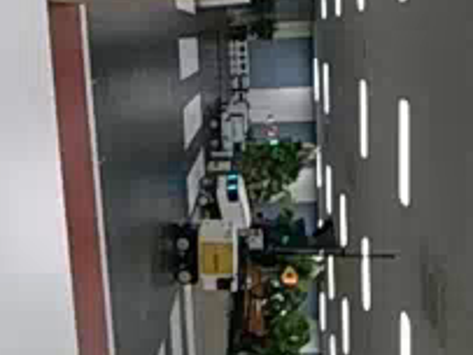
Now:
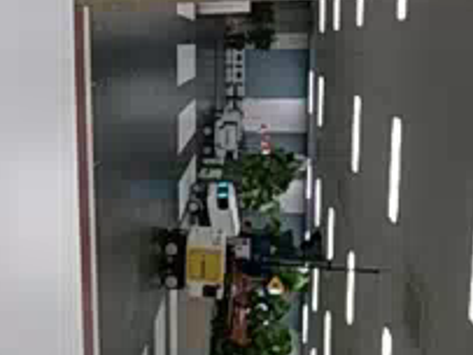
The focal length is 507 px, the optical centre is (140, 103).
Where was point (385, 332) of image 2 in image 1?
[403, 316]
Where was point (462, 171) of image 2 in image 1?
[471, 150]
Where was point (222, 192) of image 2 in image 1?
[231, 184]
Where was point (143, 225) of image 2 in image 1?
[153, 221]
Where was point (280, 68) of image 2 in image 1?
[285, 58]
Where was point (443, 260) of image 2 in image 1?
[458, 241]
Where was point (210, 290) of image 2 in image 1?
[225, 283]
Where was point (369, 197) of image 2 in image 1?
[379, 181]
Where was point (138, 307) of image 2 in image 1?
[152, 303]
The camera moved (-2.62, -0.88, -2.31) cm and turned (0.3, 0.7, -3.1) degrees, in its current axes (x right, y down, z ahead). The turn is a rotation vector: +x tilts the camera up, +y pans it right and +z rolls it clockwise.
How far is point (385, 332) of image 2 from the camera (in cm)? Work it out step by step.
In image 1: (403, 316)
Lens distortion: small
Corrected for the turn = (403, 316) rotated by (-0.3, -0.7, 3.1) degrees = (384, 332)
Parallax in x = 384 − 385 = -1 px, too small to triangulate
Estimated depth ≈ 642.3 cm
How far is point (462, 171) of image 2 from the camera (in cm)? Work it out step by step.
In image 1: (471, 150)
Lens distortion: small
Corrected for the turn = (471, 150) rotated by (-0.3, -0.7, 3.1) degrees = (459, 170)
Parallax in x = 459 − 462 = -3 px, too small to triangulate
Estimated depth ≈ 421.2 cm
